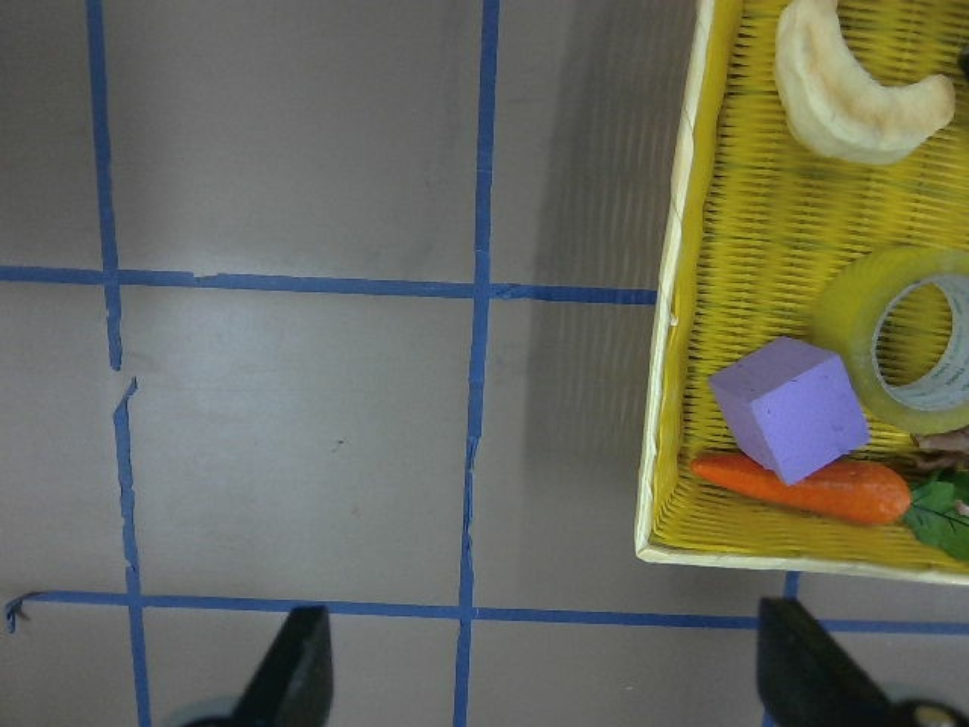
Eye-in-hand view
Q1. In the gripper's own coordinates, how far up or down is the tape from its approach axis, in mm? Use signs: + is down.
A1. -70

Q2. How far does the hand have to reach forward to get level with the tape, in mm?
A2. 276

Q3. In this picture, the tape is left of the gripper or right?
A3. right

